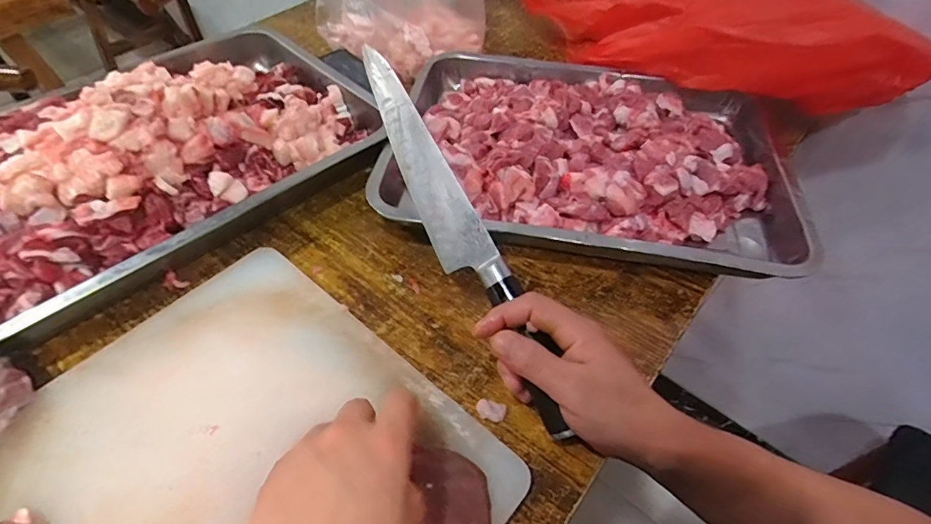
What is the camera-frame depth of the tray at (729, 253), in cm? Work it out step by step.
Edge pixels: (371, 171), (821, 248)
Real span parallel to the image plane ≈ 46.1 cm
Apparent span = sqrt((821 - 371)^2 + (248 - 171)^2) = 457 px
Focal length ≈ 480 px
Depth = focal length * real span / apparent span = 480 * 46.1 / 457 = 48.4 cm
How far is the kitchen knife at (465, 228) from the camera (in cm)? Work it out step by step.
Edge pixels: (371, 86), (572, 431)
Real span parallel to the image plane ≈ 29.4 cm
Apparent span = sqrt((572 - 371)^2 + (431 - 86)^2) = 399 px
Depth = focal length * real span / apparent span = 480 * 29.4 / 399 = 35.4 cm
